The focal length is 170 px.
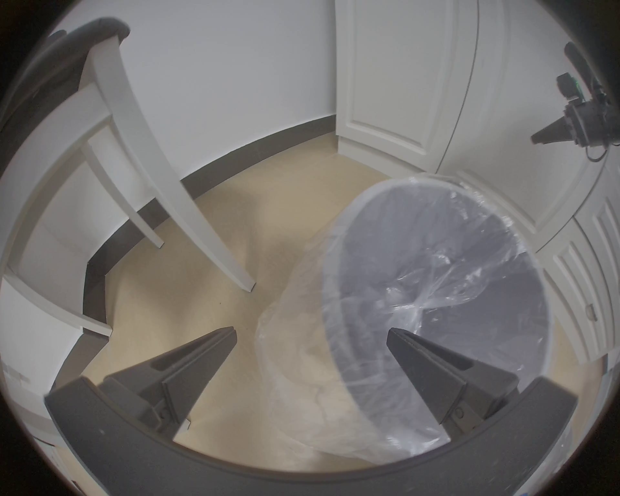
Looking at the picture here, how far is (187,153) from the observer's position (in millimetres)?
431

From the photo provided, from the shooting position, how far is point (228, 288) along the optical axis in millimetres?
345

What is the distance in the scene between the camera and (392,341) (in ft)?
0.275

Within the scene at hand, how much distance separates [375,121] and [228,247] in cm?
58.8

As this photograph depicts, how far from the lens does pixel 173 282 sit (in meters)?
0.357

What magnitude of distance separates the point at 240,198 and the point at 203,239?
37.4cm

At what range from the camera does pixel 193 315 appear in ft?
1.016

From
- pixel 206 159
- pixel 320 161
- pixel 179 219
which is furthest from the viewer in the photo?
pixel 320 161

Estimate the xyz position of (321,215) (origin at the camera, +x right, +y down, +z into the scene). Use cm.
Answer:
(3.3, -9.2, 45.5)

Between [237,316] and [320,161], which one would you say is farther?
[320,161]

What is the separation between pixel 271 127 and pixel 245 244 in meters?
0.520

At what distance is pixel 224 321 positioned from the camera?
0.305 m

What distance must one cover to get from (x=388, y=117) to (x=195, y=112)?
0.599 meters

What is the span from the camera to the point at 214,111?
0.400m

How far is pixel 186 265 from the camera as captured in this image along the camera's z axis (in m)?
0.384

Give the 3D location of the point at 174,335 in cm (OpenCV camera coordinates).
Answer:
(-30.2, 19.5, 28.2)

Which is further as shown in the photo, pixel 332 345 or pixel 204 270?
pixel 204 270

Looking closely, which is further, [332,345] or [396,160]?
[396,160]

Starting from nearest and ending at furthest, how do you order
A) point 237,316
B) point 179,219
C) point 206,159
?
point 179,219, point 237,316, point 206,159

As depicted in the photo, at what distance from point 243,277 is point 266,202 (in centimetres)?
27.7

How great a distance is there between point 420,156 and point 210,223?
67.6 cm

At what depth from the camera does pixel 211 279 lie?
359mm

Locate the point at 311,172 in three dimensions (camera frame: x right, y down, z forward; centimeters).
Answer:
(0.7, -28.0, 58.2)
